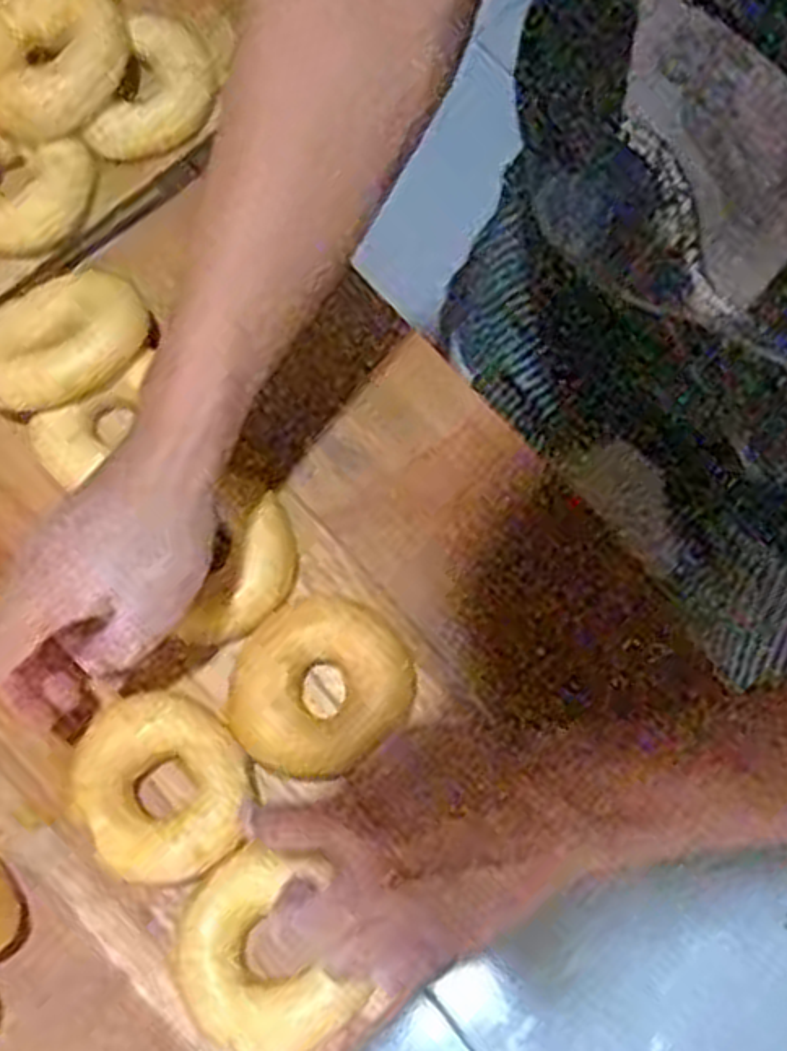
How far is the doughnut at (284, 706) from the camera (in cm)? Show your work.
Edges: (228, 689), (416, 689)
Real span ~ 9.4 cm
Apparent span = 416 - 228 = 188 px
Focal length ~ 1260 px
Depth = focal length * real span / apparent span = 1260 * 9.4 / 188 = 63.0 cm
